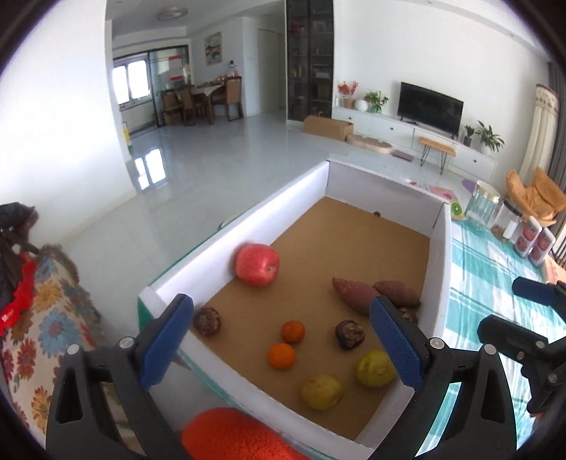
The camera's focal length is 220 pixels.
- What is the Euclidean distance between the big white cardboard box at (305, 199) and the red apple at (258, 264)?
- 0.21 m
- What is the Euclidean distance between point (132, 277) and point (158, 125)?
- 4.50 m
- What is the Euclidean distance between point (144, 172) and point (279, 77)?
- 3.51 m
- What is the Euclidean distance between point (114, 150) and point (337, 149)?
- 2.27 m
